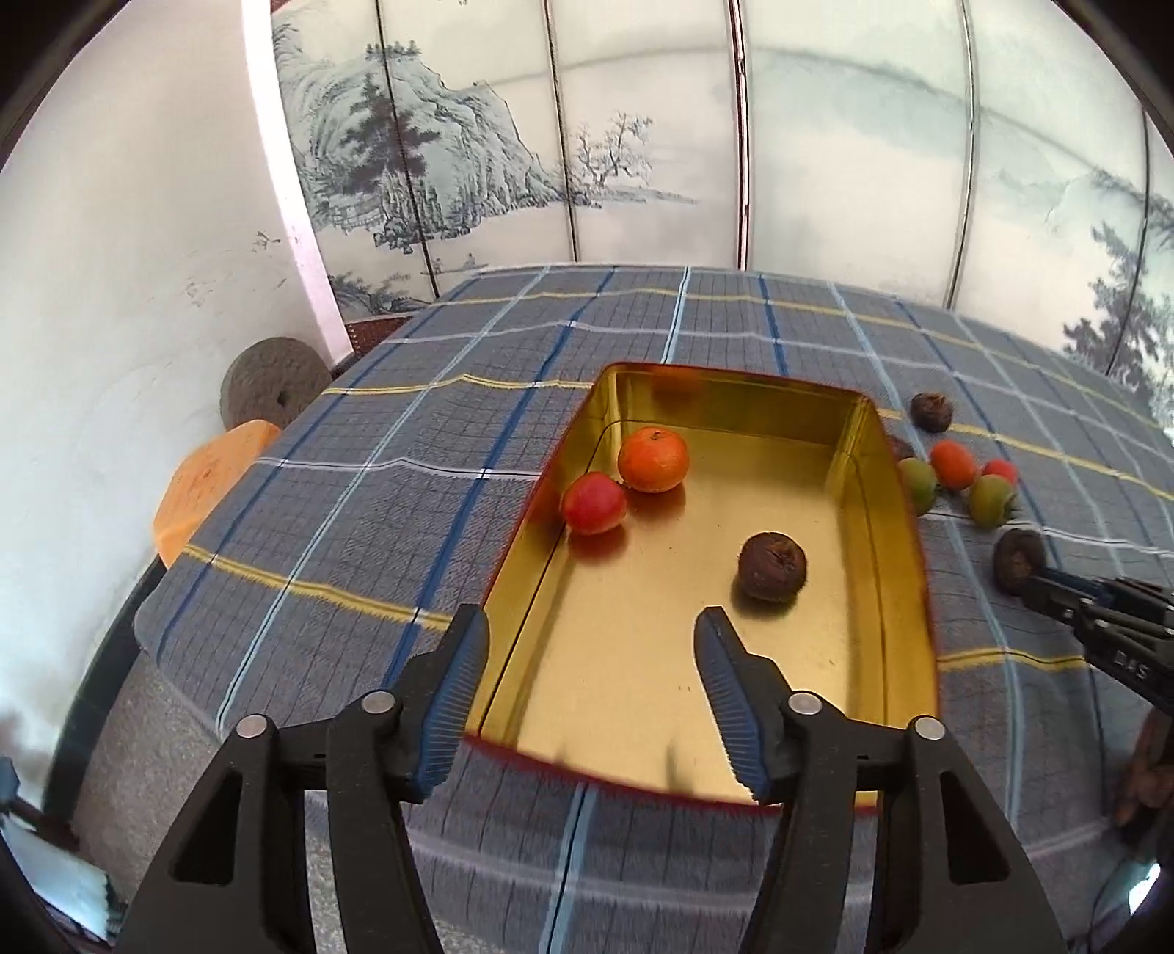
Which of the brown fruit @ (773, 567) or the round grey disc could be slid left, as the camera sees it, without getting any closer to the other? The round grey disc
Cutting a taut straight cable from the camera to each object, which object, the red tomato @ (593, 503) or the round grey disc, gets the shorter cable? The red tomato
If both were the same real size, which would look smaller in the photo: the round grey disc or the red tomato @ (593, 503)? The round grey disc
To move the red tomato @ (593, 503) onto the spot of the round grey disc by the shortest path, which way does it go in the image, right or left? Left
